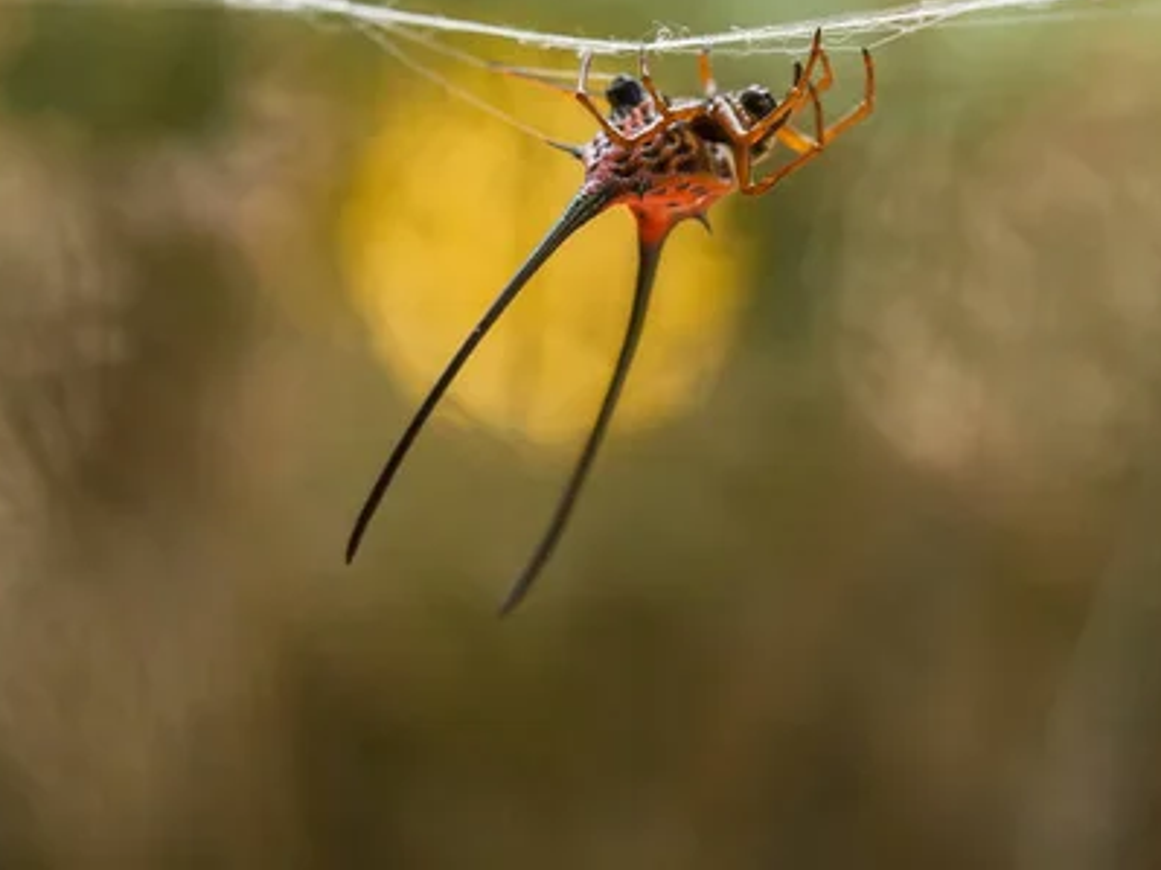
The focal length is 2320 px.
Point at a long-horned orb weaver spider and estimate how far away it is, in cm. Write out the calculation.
Pixel: (656, 196)
Edge pixels: (347, 557), (813, 39)
Span in the image = √((813 - 347)² + (557 - 39)²) = 697 px
True span ≈ 3.1 cm
Distance from the camera = focal length × true span / span in the image = 2320 × 3.1 / 697 = 10.3 cm
